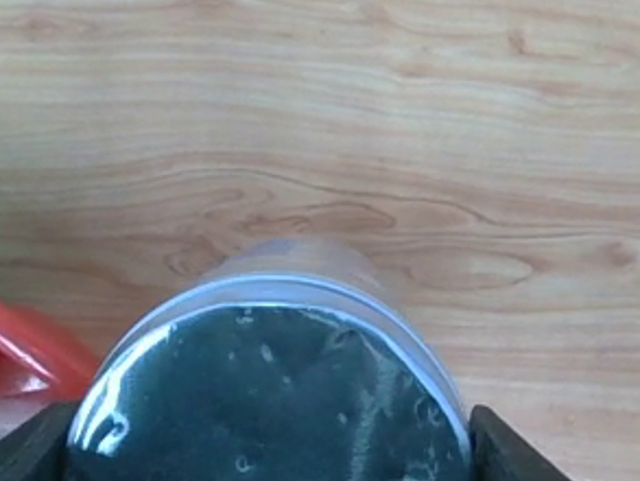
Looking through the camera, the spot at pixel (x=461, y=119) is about 0.339 meters away.
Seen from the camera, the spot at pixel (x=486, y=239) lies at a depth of 0.335 meters.
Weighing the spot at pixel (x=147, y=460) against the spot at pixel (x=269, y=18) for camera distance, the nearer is the spot at pixel (x=147, y=460).
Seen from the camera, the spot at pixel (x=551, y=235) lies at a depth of 0.334 meters.
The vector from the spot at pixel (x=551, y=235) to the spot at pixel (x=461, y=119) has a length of 0.052 meters.
